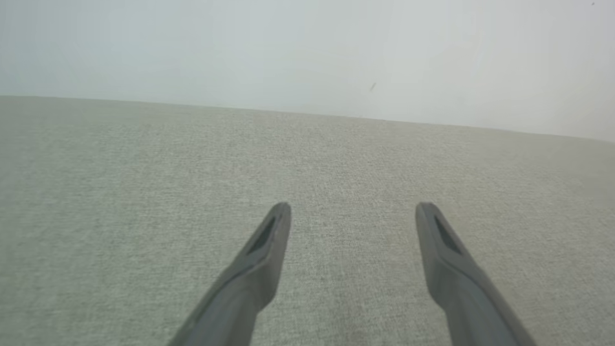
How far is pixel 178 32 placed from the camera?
0.46 m

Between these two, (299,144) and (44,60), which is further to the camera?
(44,60)

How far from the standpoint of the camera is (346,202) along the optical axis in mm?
211

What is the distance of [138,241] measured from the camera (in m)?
0.17

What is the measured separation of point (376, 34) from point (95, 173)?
0.42 metres

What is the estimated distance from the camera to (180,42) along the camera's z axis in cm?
46.3

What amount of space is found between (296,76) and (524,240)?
0.40 meters

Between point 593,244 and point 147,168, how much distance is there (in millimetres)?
326

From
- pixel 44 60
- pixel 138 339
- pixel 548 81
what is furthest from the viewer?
pixel 548 81

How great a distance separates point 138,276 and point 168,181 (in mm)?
76

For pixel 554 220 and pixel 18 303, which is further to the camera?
pixel 554 220

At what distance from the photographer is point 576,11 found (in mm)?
507

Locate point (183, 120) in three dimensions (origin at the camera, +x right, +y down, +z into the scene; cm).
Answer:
(-11.0, -4.6, 30.2)

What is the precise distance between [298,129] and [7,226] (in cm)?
21.4

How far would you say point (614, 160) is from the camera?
38.3 cm

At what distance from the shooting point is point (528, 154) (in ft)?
1.10

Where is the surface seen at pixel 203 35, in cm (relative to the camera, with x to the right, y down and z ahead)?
(-14.0, -18.5, 46.2)

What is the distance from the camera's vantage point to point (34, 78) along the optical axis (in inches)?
18.12

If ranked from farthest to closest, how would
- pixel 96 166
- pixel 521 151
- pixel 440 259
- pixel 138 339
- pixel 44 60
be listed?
1. pixel 44 60
2. pixel 521 151
3. pixel 96 166
4. pixel 138 339
5. pixel 440 259

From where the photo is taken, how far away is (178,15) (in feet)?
1.47

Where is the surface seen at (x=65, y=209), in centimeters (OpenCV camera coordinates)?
(-13.2, 2.0, 18.3)

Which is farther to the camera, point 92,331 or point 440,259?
point 92,331

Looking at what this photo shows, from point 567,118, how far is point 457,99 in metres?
0.29
